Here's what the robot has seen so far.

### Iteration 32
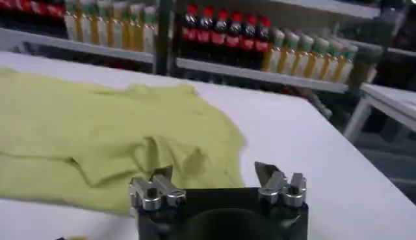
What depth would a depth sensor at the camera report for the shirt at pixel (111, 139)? 31.9 cm.
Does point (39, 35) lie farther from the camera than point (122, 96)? Yes.

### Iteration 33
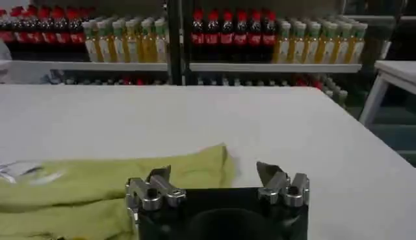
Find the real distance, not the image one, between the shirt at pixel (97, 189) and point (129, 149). 9.6 cm.
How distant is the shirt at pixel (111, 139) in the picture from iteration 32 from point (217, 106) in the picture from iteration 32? 24.0 cm.
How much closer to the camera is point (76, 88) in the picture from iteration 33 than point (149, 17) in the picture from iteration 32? 36.8 cm.
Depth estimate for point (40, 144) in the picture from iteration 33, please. 39.8 cm.
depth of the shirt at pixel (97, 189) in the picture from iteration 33 30.7 cm.
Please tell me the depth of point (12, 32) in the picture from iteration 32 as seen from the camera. 100.0 cm.
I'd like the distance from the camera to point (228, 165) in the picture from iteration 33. 35.8 cm.
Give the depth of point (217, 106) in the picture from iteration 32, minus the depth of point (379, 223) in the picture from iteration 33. 21.8 cm.
